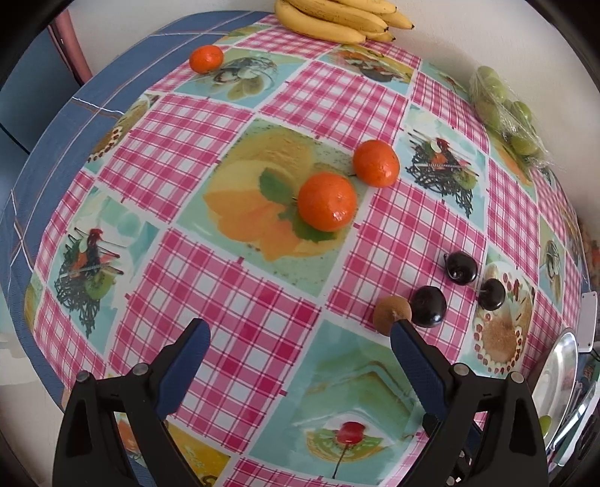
**Question:** What's the camera's distance to the point at <231, 221>?
**Answer:** ~0.153 m

**Question:** distance camera the point at <411, 172>
**Answer:** ~0.176 m

**Question:** distance from camera to the point at <104, 201>?
**Answer:** ~0.148 m

**Question:** How far is the point at <128, 166> from me, looking through this camera?
**Answer:** ~0.157 m

**Question:** Checking: how far is the point at <119, 247> from my camera right now?
**Answer:** ~0.141 m

